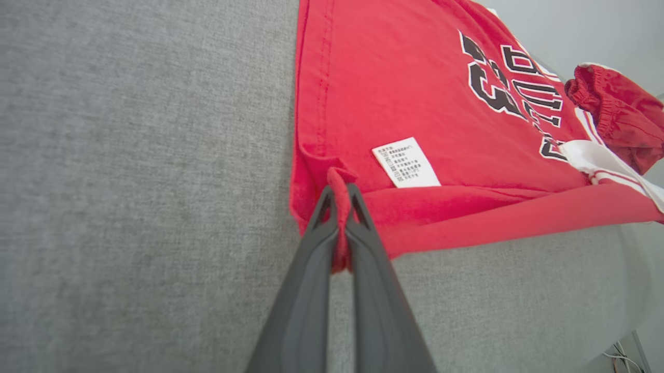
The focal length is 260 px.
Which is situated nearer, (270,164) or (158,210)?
(158,210)

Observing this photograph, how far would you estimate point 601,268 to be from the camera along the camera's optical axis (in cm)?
21.9

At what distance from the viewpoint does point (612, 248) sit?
0.24 m

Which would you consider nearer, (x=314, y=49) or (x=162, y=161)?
(x=162, y=161)

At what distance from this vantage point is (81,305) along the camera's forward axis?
6.8 cm

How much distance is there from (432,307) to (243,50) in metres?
0.15

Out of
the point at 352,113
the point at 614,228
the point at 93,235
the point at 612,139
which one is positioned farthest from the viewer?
the point at 612,139

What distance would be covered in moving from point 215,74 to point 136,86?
0.096 feet

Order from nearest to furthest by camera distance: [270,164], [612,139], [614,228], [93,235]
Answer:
[93,235]
[270,164]
[614,228]
[612,139]

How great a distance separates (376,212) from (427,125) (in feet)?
0.23

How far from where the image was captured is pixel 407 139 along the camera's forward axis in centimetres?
14.5

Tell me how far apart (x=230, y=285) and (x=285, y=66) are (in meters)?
0.10

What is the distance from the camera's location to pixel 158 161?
0.09 m

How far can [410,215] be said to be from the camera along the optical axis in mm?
128

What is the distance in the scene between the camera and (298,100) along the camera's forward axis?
121 mm

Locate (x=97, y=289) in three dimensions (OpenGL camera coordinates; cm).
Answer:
(-6.8, -3.2, -7.1)

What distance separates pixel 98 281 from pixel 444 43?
0.24m

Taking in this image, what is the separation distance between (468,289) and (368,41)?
158 mm

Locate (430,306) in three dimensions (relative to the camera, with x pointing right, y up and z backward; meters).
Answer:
(0.049, -0.063, -0.123)

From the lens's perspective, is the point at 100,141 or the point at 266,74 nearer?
the point at 100,141

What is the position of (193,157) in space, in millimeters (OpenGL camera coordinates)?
(-51, 8, -93)

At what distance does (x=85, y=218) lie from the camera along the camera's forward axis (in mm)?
73

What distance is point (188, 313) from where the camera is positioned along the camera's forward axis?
8.0 cm
